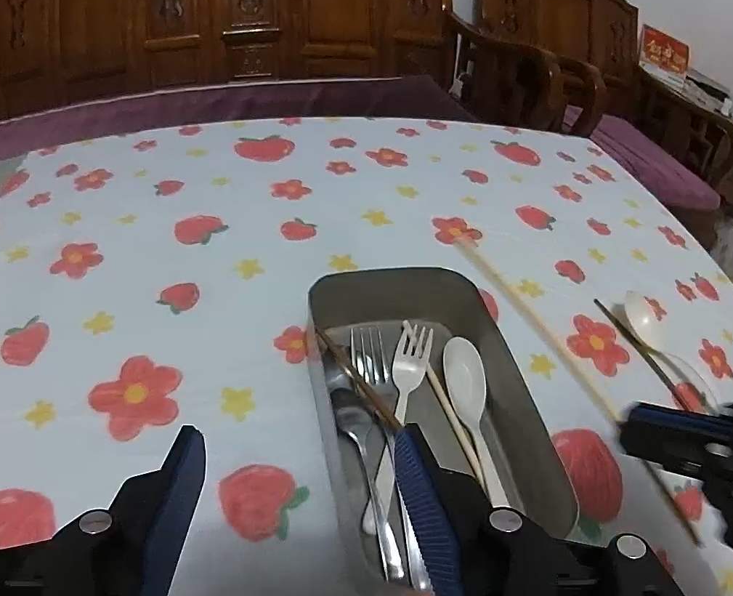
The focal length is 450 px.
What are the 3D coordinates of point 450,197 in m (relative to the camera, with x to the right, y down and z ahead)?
(0.101, -0.118, 0.514)

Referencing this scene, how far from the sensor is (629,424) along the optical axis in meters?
0.160

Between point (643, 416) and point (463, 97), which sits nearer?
point (643, 416)

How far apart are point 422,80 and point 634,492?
1.225 m

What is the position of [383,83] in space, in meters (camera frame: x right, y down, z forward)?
(0.063, -0.599, 1.155)

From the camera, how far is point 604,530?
24.4 centimetres

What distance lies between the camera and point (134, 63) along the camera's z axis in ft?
3.319

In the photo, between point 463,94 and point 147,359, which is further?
point 463,94

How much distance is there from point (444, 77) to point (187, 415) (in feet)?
4.123

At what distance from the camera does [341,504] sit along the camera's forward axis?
0.235 meters

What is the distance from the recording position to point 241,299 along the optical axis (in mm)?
354

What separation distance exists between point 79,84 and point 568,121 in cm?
141.9

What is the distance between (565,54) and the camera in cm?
128.6

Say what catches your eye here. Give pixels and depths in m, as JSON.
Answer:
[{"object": "forks", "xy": [397, 367], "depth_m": 0.315}, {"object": "white spoon", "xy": [470, 381], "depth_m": 0.305}, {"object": "tray", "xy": [528, 413], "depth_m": 0.255}, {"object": "chopstick", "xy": [543, 331], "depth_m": 0.373}]

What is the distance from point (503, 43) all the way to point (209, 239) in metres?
0.869

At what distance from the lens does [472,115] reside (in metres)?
1.080

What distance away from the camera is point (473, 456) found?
10.72 inches

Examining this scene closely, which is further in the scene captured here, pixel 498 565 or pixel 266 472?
pixel 266 472
